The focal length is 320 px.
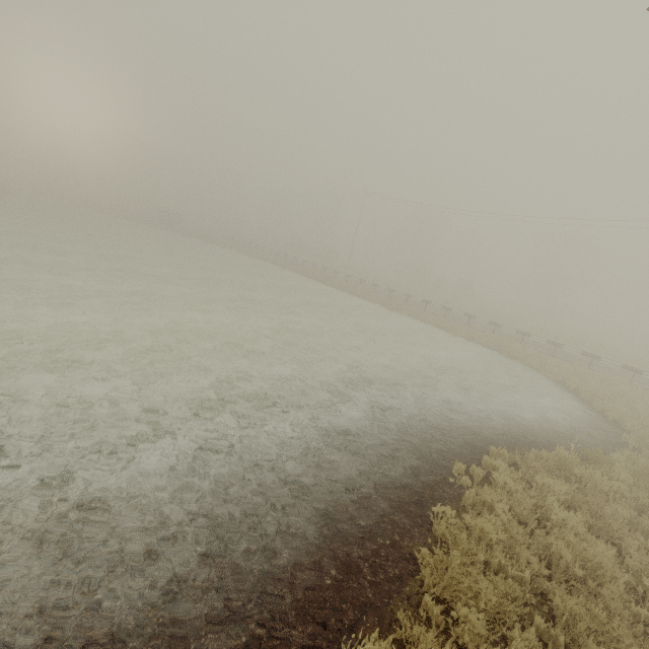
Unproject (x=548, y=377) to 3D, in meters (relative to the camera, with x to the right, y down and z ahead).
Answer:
(11.89, 2.83, 17.25)

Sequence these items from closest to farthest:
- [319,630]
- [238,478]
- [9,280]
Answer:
[319,630]
[238,478]
[9,280]

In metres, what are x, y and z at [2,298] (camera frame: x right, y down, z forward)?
(-12.43, -1.00, 12.52)

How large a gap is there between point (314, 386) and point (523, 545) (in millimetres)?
6369

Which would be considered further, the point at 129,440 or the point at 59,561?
the point at 129,440

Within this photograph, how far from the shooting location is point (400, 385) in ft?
39.0

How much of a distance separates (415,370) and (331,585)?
10.5m

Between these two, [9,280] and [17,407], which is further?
[9,280]

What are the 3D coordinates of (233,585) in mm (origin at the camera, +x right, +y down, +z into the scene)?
(-1154, 3319, 4125)

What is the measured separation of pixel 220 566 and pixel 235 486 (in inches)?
57.3

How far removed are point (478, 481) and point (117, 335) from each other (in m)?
11.8

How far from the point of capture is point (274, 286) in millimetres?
27047

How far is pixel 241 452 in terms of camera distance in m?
6.60

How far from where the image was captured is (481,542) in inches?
205

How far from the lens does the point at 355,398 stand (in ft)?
33.2

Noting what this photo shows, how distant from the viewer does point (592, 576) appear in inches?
194

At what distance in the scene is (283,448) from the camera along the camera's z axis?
6.99m

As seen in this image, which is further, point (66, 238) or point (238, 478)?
point (66, 238)

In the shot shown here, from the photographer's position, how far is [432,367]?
49.4 ft

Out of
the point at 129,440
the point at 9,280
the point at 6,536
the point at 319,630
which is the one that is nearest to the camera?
the point at 319,630
